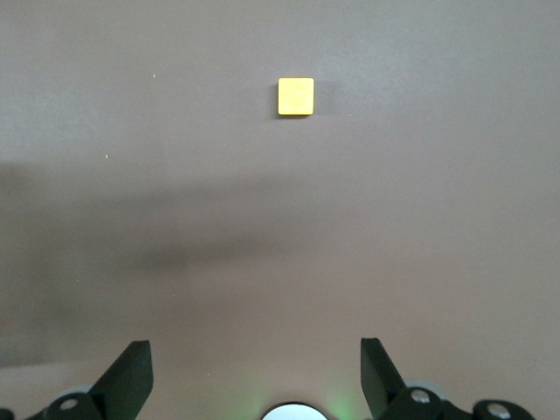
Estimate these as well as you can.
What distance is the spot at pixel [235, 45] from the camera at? It's 21.3 in away.
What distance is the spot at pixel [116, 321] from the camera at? It's 26.1 in away.
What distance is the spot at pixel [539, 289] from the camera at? It's 24.2 in away.
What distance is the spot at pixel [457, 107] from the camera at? It's 21.6 in away.
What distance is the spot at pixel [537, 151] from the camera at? It's 22.0 in away.
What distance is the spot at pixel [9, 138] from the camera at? It's 23.1 in away.
